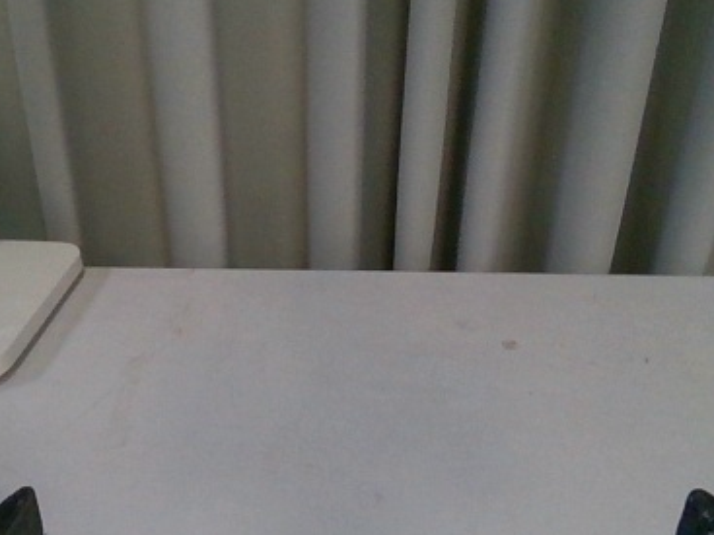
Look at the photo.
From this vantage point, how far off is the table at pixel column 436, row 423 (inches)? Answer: 15.2 in.
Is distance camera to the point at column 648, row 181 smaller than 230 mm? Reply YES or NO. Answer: NO.
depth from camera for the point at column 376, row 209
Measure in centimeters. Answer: 57.2 cm.
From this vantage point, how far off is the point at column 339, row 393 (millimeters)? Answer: 407 mm.
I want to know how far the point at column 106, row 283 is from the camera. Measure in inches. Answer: 20.5 in.
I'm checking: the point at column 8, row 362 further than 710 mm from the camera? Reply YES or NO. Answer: NO.
